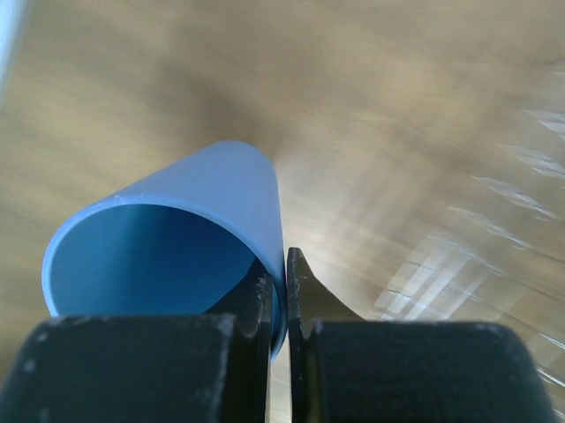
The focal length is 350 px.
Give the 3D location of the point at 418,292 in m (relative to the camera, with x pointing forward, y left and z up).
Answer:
(0.340, -0.131, -0.077)

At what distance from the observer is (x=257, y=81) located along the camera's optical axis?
0.255m

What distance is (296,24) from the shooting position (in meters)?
0.243

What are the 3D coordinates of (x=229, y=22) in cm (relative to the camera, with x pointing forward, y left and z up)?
(23.9, 3.9, 13.4)

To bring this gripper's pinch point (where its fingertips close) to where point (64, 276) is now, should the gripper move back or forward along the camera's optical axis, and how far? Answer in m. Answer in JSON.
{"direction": "back", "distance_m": 0.035}

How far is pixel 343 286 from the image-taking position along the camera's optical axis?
0.331 metres

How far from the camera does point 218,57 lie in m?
0.247

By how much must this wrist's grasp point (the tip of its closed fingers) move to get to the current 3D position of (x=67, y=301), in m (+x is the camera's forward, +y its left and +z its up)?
(-0.033, 0.072, -0.012)

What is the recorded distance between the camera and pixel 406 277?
332mm

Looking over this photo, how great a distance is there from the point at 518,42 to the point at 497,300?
0.798 ft

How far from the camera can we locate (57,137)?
0.257m

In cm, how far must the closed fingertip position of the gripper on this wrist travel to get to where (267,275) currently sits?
4.1

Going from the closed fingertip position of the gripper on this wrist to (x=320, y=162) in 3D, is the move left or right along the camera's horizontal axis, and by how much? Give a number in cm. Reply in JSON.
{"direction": "right", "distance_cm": 3.1}

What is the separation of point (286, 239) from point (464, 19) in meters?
0.218

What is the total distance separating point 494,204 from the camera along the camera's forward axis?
0.310 meters

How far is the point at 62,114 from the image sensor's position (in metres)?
0.252

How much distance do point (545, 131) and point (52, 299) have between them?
35.8cm

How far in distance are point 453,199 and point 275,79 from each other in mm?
186

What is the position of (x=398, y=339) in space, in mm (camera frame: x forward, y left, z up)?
(33, -11, -12)

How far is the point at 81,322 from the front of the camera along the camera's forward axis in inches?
1.37

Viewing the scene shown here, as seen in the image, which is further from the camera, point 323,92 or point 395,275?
point 395,275

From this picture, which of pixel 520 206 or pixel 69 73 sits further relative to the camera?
pixel 520 206

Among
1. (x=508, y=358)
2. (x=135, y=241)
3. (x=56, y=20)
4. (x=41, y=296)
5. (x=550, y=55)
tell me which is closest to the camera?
(x=508, y=358)

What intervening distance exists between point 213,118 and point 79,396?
9.89 inches

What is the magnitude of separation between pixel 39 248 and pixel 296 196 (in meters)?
0.222

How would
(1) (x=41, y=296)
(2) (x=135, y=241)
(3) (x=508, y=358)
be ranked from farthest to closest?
(1) (x=41, y=296) > (2) (x=135, y=241) > (3) (x=508, y=358)

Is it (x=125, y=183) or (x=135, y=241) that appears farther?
(x=125, y=183)
